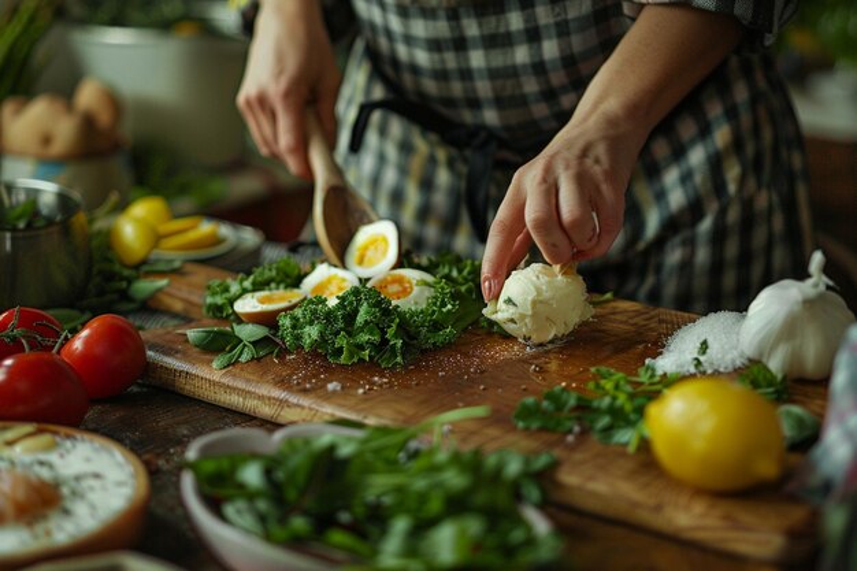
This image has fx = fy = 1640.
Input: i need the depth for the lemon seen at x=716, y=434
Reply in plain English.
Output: That's 33.4 inches.
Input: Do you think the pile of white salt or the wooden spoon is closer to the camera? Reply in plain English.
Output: That's the pile of white salt.
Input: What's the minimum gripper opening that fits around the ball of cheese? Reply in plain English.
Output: Close to 2.6 inches.
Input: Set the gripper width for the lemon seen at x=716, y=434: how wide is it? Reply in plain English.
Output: Looks like 2.3 inches.
